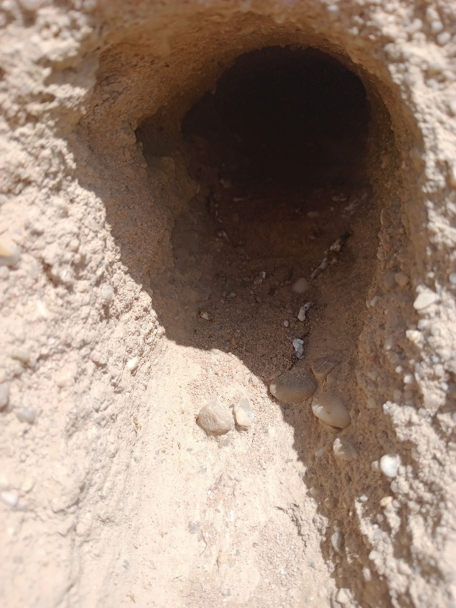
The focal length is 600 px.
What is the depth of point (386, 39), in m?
0.159
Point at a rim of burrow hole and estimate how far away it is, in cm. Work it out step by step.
Pixel: (297, 54)
Edge pixels: (139, 127), (386, 113)
Apparent size = sqrt((386 - 139)**2 + (127 - 113)**2) = 247 px
Physical size ~ 10.0 cm
Distance = focal length * physical size / apparent size = 600 * 10.0 / 247 = 24.3 cm
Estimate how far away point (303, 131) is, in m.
0.288
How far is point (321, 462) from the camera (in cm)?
19.8
